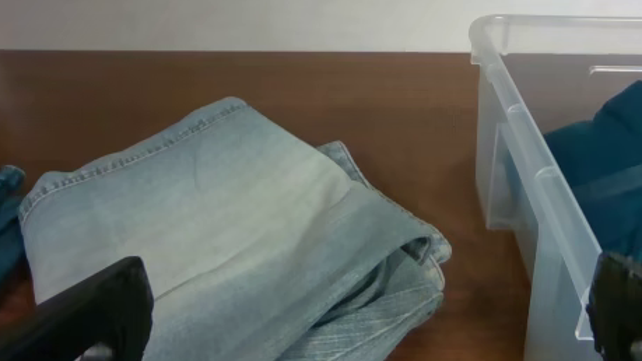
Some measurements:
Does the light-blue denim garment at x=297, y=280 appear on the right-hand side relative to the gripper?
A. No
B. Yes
A
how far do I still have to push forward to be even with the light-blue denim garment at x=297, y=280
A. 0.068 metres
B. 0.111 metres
B
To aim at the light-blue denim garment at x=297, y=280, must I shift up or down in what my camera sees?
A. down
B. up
A
